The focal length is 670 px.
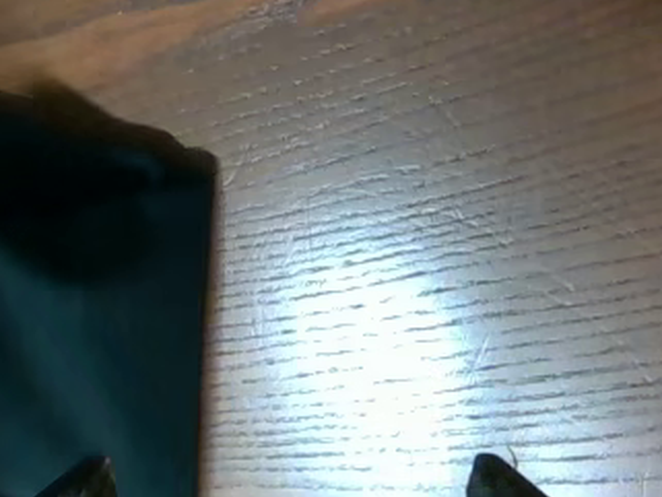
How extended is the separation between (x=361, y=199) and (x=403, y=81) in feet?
0.11

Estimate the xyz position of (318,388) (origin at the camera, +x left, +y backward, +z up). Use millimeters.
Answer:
(4, -214, -45)

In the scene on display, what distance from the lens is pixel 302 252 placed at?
197mm

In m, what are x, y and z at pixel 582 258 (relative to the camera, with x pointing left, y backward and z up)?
(-0.065, -0.178, -0.003)

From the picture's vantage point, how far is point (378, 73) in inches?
6.81

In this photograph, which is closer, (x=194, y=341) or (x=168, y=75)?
(x=168, y=75)

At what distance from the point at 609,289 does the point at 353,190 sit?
0.237 ft

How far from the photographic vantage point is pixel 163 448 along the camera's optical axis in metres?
0.23

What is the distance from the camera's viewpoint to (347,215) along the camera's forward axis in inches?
7.46

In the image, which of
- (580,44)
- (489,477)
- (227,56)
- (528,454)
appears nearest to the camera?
(489,477)

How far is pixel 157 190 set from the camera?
197mm

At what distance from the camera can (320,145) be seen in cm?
18.3

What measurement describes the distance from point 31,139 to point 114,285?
52 millimetres

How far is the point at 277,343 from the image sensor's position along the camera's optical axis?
8.30 inches

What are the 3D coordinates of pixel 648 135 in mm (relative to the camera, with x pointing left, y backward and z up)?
(-75, -164, 27)

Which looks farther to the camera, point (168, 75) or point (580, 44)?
point (168, 75)

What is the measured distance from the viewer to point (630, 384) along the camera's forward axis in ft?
0.62

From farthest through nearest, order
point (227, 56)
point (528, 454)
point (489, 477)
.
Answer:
point (528, 454) → point (227, 56) → point (489, 477)

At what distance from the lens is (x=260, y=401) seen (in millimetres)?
221

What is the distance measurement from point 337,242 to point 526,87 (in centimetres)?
6.5

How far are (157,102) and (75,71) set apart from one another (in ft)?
0.09

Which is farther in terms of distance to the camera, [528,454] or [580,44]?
[528,454]
